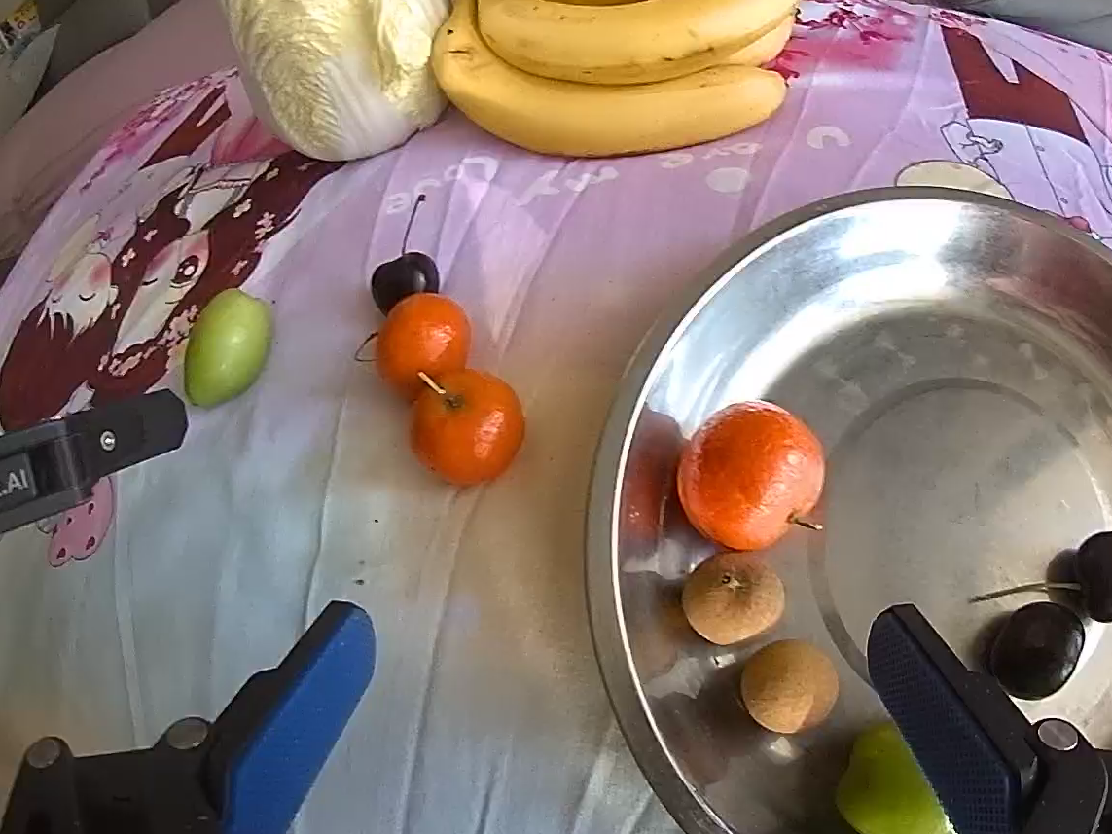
- real distance the green fruit at (x=888, y=801) to the small tan longan at (x=732, y=598): 67 mm
- the small tan longan at (x=732, y=598) grasp width: 25 mm
- the green fruit at (x=888, y=801) observed depth: 112 mm
